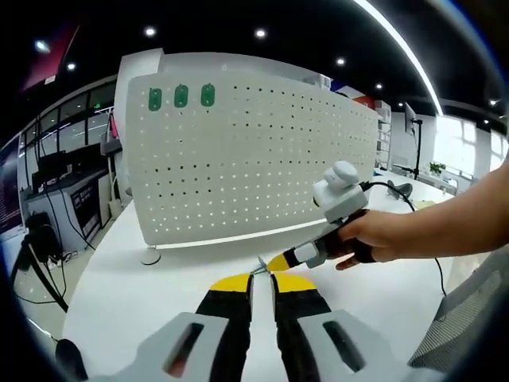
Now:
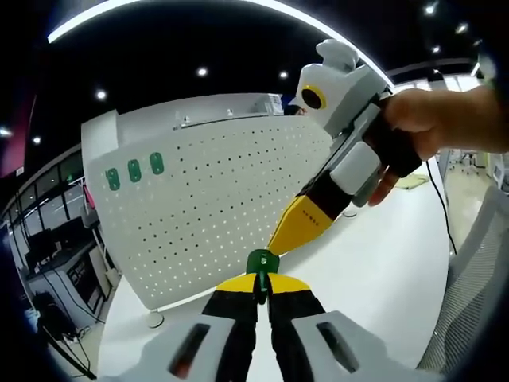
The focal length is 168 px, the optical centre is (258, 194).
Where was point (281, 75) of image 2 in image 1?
[337, 61]
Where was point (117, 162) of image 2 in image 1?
[163, 85]
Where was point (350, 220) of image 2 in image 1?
hidden
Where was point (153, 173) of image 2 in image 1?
[200, 103]
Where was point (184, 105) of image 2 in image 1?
[233, 60]
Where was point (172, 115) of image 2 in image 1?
[219, 67]
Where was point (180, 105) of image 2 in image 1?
[230, 59]
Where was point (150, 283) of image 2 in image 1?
[159, 217]
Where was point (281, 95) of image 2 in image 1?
[332, 80]
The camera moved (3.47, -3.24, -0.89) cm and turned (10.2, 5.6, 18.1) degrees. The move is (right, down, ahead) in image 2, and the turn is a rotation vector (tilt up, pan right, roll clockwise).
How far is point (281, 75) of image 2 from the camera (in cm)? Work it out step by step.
In image 1: (337, 61)
Lens distortion: too large to triangulate
Depth by eye: about 293.1 cm
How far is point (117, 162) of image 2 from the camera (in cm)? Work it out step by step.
In image 1: (163, 85)
Lens distortion: too large to triangulate
Depth by eye: about 24.2 cm
